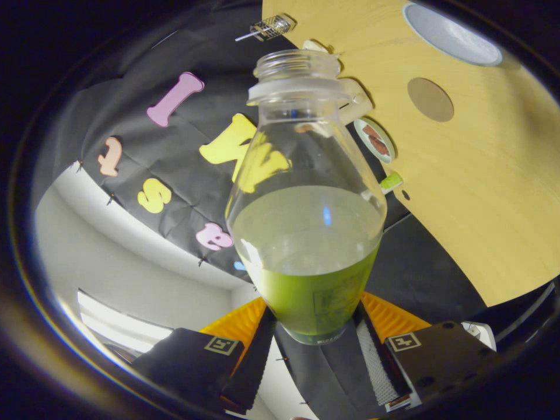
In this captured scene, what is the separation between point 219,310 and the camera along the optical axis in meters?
2.00

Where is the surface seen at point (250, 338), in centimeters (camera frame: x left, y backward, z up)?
(2.0, -7.5, -7.5)

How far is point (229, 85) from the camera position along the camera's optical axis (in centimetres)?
54.7

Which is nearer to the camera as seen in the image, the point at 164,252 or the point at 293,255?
the point at 293,255

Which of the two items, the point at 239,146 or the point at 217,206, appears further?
the point at 217,206

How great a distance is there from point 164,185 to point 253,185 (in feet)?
3.34

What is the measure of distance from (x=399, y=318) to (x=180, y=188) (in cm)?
101.5

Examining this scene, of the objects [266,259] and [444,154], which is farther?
[444,154]

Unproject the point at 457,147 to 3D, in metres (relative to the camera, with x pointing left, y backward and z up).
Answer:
(-0.308, -0.203, 0.137)

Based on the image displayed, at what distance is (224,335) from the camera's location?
0.247ft

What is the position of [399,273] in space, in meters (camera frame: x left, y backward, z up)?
(-0.621, -0.795, -0.391)

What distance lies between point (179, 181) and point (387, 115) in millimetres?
927

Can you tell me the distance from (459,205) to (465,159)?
0.19 metres

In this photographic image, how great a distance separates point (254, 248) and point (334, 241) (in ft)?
0.09

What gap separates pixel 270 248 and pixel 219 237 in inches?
45.05

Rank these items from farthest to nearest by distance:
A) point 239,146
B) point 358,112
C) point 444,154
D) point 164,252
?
point 164,252 > point 239,146 > point 358,112 > point 444,154

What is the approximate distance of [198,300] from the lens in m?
1.82

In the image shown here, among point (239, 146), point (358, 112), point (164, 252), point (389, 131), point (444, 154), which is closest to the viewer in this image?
point (444, 154)

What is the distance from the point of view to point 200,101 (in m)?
0.58

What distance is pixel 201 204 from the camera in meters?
0.95

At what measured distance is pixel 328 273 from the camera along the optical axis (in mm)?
61

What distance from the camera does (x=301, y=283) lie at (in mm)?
65

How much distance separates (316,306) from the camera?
0.07m
